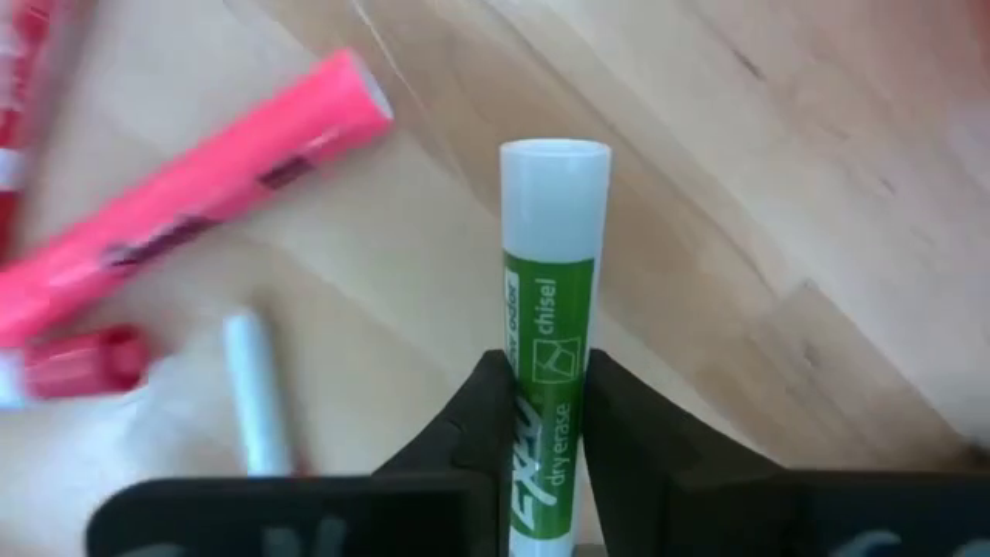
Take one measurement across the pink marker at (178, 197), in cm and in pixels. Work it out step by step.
Actual size ≈ 1.6 cm
Edges: (162, 169), (200, 233)
Apparent size = √((200 − 162)² + (233 − 169)²) = 74 px
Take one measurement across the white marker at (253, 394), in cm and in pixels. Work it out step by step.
Actual size ≈ 1.2 cm
Edges: (236, 397), (278, 390)
Apparent size = √((278 − 236)² + (397 − 390)²) = 43 px
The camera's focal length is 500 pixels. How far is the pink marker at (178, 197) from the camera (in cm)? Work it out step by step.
Distance = focal length × actual size / apparent size = 500 × 1.6 / 74 = 10.8 cm
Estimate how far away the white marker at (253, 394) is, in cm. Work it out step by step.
Distance = focal length × actual size / apparent size = 500 × 1.2 / 43 = 14.0 cm
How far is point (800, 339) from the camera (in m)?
0.139
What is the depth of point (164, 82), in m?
0.119
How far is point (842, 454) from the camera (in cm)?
15.1
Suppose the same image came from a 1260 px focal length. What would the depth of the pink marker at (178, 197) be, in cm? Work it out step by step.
Distance = focal length × actual size / apparent size = 1260 × 1.6 / 74 = 27.2 cm
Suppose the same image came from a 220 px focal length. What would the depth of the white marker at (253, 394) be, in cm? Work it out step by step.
Distance = focal length × actual size / apparent size = 220 × 1.2 / 43 = 6.1 cm
